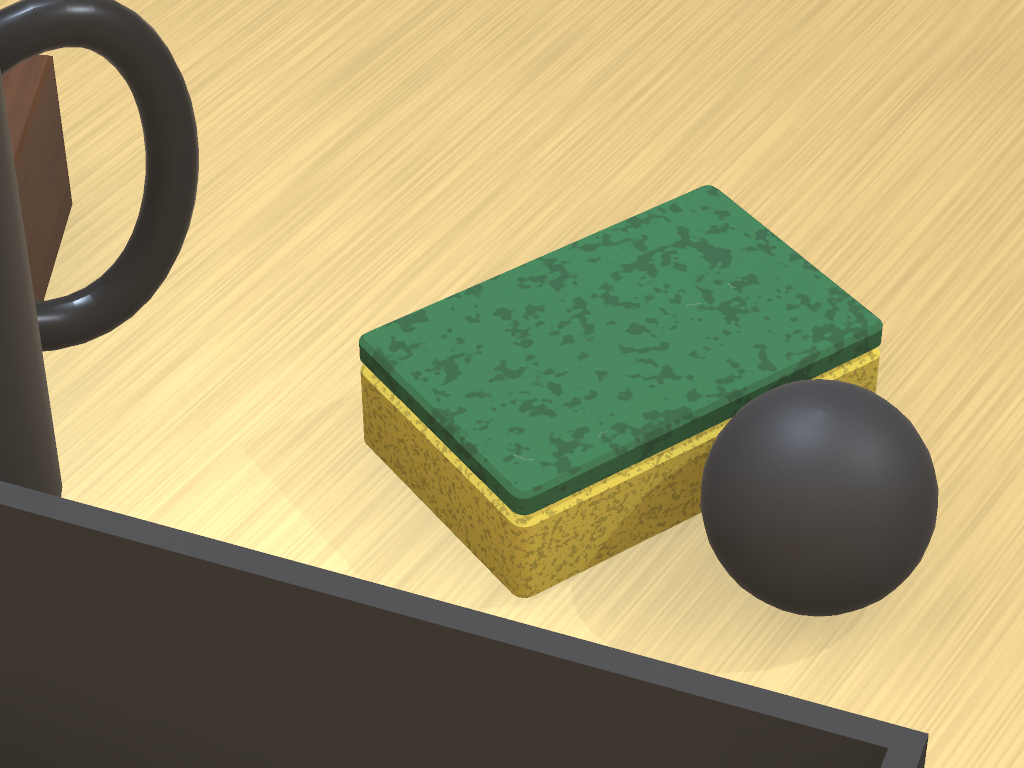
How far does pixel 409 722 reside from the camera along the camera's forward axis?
0.435 metres

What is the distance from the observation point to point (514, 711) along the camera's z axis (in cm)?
42.4

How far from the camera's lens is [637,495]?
0.527 m

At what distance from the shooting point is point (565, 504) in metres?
0.517

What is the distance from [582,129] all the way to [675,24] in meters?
0.048

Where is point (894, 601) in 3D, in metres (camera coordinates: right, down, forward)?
(0.071, 0.040, 0.527)

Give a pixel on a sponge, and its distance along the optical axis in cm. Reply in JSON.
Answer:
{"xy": [600, 382], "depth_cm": 53.1}

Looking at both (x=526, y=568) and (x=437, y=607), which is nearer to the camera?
(x=437, y=607)

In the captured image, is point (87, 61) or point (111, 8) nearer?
point (111, 8)

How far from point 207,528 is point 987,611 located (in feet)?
0.483

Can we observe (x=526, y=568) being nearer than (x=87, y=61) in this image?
Yes

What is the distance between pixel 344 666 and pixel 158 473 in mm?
132

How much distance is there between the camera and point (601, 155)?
63.2 cm

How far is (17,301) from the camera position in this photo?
1.656ft

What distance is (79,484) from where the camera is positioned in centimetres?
55.2

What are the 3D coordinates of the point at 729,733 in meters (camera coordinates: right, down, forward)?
(0.031, 0.050, 0.410)

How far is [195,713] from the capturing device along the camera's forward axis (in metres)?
0.454

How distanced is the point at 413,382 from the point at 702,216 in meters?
0.075
